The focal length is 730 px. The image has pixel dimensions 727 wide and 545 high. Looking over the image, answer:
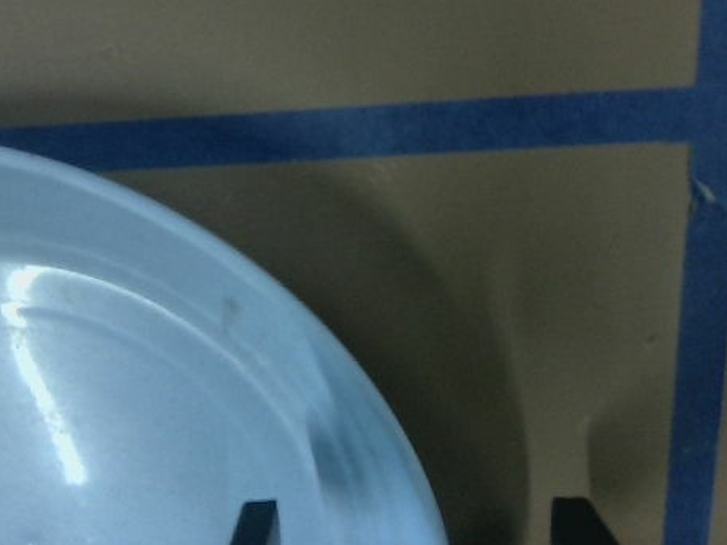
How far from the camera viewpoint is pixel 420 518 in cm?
14.7

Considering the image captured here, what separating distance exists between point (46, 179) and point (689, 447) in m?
0.14

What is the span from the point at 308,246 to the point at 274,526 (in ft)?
0.18

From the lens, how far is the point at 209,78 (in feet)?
0.47

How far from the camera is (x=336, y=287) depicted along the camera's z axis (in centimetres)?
15.2

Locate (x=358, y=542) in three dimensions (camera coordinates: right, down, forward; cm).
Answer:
(-0.1, 5.9, 16.0)

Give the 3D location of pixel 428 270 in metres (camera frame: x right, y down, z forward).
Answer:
(0.013, 0.000, 0.150)

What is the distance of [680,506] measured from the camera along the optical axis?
0.16m

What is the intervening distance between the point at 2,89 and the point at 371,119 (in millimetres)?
74

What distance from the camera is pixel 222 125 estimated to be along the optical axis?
0.474 feet

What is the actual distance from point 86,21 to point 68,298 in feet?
0.18

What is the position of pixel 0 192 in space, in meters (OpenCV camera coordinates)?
(-0.067, -0.015, 0.136)

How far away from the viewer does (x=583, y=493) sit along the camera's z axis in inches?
6.39

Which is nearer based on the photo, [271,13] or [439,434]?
[271,13]

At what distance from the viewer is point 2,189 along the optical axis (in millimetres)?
135

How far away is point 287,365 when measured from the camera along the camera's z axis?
0.482 feet

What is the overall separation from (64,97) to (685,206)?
0.12 m

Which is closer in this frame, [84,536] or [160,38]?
[160,38]

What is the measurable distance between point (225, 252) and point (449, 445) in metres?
0.07

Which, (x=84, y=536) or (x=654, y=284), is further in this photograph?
(x=84, y=536)

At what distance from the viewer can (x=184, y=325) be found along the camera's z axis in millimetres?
149
